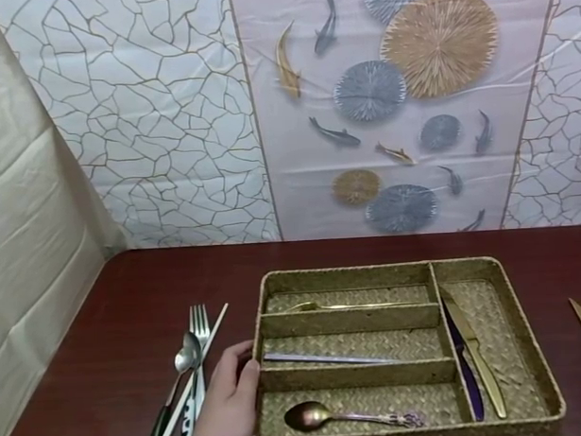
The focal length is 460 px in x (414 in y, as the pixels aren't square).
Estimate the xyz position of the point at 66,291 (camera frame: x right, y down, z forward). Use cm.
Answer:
(-33.0, 11.7, 73.9)

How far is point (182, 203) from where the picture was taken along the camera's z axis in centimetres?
76.5

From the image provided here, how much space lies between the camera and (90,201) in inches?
31.84

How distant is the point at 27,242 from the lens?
638 millimetres

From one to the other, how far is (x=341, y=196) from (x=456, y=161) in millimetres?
197

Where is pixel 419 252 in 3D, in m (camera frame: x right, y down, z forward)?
(0.220, 0.064, 0.767)

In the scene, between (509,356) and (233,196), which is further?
(233,196)

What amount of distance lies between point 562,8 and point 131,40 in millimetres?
540

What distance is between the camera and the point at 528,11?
0.51 meters

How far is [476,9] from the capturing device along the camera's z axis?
1.677ft

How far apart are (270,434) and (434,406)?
0.20m

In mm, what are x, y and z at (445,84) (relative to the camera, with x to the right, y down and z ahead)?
(211, -202, 588)

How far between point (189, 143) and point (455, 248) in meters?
0.47

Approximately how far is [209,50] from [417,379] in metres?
0.53

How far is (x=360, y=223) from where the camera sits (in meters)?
0.80

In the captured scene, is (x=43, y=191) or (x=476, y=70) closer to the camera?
(x=476, y=70)

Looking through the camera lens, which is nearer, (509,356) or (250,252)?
(509,356)

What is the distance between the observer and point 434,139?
654 mm

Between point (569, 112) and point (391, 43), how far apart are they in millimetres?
292

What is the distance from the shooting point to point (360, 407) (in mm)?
591

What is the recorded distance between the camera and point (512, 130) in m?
0.64

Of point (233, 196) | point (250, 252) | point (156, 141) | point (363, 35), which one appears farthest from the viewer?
point (250, 252)

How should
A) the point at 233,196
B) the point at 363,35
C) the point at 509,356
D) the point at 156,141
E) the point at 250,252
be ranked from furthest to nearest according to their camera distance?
the point at 250,252, the point at 233,196, the point at 156,141, the point at 509,356, the point at 363,35
